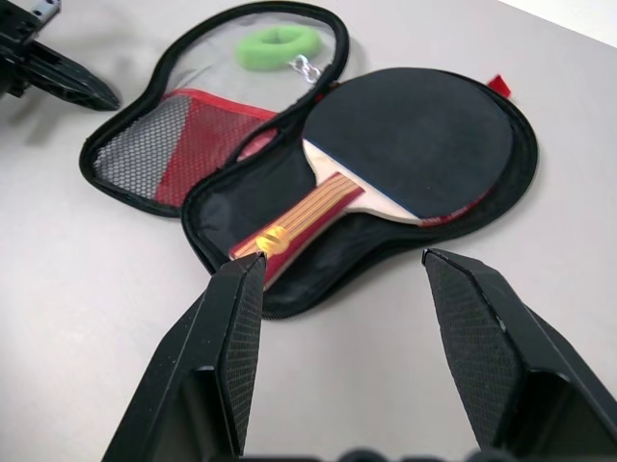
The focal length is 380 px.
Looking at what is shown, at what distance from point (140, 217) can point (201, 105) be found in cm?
11.4

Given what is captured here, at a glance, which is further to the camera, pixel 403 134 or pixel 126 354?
pixel 403 134

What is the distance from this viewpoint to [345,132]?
0.29 meters

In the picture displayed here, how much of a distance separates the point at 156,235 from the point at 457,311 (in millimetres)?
219

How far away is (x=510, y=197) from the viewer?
26.5 cm

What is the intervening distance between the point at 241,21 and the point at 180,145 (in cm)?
18.0

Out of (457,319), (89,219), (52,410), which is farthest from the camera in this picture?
(89,219)

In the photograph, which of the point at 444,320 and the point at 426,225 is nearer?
the point at 444,320

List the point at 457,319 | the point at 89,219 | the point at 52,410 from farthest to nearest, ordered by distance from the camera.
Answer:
the point at 89,219
the point at 52,410
the point at 457,319

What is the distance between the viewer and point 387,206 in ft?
0.84

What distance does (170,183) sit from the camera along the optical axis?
278 millimetres

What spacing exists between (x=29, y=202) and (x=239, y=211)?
15.5cm

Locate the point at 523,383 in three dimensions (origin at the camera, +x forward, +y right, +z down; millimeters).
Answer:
(62, 36, 25)

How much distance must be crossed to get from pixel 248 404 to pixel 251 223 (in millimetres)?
180

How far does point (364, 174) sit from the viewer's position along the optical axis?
27.2cm

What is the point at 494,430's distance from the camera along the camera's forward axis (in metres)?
0.07

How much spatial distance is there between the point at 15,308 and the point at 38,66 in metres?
0.20

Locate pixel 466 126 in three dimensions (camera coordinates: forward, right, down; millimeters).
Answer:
(298, 127, -83)

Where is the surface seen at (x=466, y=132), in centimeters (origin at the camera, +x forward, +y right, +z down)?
(29.5, 12.6, -7.7)

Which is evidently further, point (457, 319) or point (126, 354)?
point (126, 354)

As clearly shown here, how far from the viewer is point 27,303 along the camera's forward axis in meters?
0.23

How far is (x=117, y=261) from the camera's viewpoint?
24.7 cm

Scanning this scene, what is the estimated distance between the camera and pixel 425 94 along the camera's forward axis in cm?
31.6
